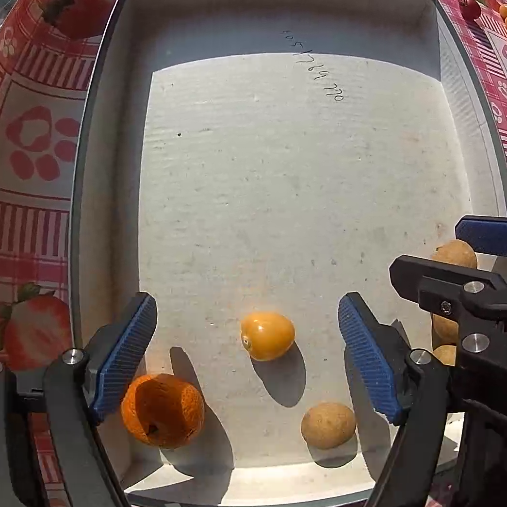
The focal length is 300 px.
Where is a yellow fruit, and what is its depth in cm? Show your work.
Location: (268, 335)
Edge pixels: (240, 336), (295, 336)
Size in the image = 295 − 240 = 55 px
Real size ≈ 2.3 cm
Depth = focal length × real size / size in the image = 300 × 2.3 / 55 = 12.5 cm
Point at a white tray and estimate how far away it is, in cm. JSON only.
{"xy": [107, 89], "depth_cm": 13.0}
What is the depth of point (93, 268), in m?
0.119
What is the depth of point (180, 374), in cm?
12.8
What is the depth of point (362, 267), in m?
0.136
